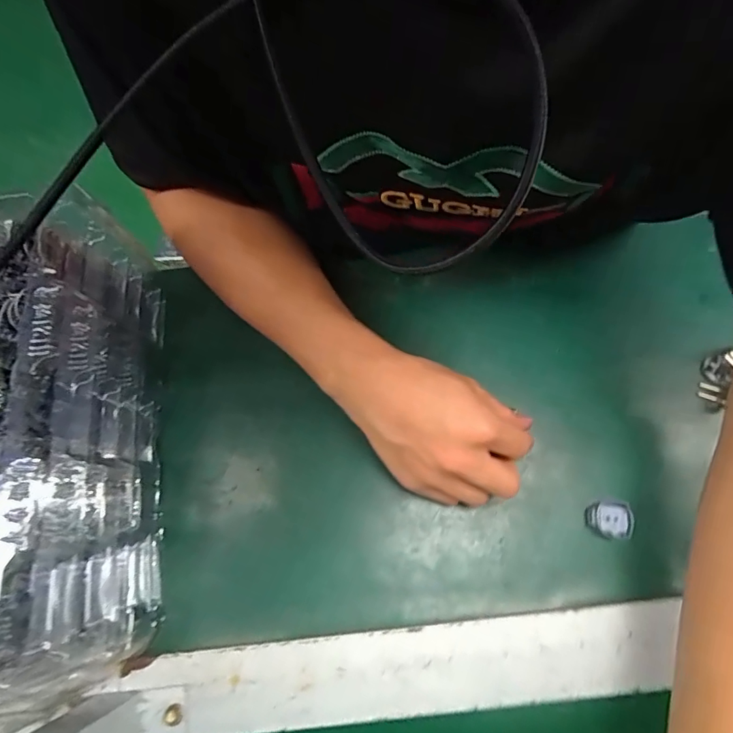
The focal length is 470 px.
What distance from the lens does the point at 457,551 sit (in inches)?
12.93

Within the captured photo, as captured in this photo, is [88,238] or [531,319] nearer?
[88,238]

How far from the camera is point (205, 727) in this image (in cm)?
29.7

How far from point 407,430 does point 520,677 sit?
6.98 inches

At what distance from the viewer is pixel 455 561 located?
12.85 inches

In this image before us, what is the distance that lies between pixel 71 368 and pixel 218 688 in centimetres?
22.2

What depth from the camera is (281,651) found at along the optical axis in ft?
1.02

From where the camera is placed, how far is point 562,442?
13.92 inches

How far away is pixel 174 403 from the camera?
368mm

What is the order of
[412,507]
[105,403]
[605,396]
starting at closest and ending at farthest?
[105,403]
[412,507]
[605,396]

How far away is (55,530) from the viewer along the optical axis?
0.25 meters

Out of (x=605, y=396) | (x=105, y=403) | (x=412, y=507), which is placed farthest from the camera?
(x=605, y=396)

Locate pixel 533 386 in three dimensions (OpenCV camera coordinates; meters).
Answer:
(0.132, 0.016, 0.371)

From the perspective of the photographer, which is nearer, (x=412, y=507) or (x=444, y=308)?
(x=412, y=507)

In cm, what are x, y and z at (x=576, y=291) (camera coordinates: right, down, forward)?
(17.4, -6.2, 38.8)

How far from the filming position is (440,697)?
0.973ft

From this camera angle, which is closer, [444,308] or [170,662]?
[170,662]

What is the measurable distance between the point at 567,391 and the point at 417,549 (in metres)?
0.17

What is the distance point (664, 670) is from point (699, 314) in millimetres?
272

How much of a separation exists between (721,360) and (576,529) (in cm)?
17.7

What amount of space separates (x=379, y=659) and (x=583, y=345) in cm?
27.8

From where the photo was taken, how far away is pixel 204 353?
0.39m

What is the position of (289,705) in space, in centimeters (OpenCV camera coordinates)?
(-4.9, 21.7, 30.0)
